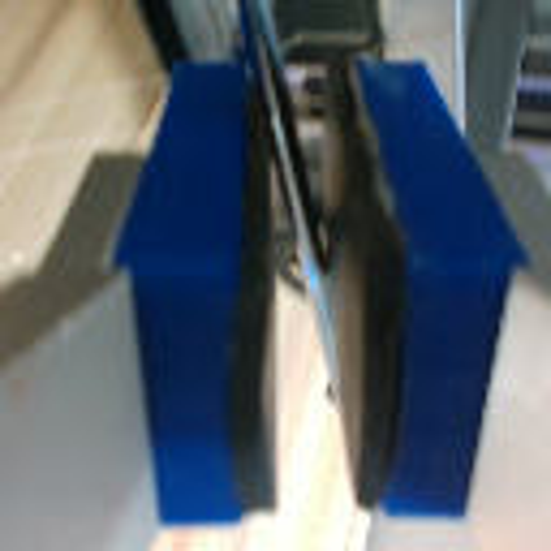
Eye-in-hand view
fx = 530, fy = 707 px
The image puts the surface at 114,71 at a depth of 17.2cm.
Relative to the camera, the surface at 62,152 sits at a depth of 16.0cm.
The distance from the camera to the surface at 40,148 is 15.4cm.
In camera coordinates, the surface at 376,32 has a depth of 17.7cm.
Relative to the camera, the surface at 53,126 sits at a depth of 15.7cm.
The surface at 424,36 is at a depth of 16.6cm.
